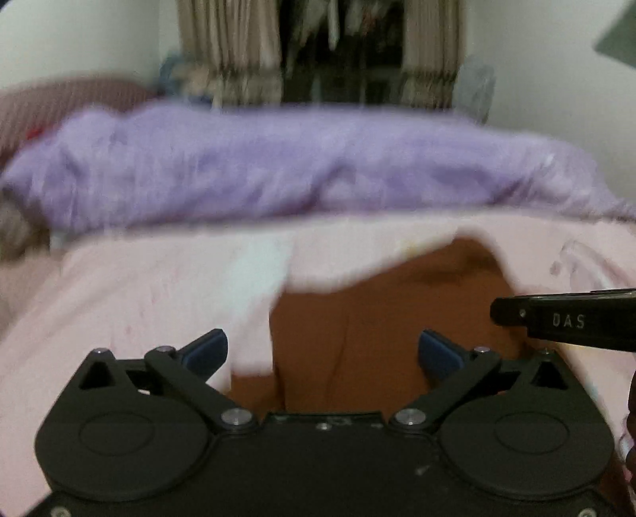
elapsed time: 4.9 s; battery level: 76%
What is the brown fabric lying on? The brown fabric is on the pale pink bedding.
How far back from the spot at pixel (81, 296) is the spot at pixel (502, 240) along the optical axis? 118 millimeters
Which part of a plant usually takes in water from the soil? The roots
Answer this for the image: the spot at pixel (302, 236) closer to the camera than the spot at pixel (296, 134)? yes
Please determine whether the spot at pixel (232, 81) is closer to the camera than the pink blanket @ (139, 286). no
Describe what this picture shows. A black gripper is in front of a bed with pale pink bedding, a piece of brown fabric and a bunched-up purple cover, with curtains in the background.
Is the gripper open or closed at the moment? It is open.
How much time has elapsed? The elapsed time is 4.9 s.
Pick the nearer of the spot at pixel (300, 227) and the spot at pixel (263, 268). the spot at pixel (263, 268)
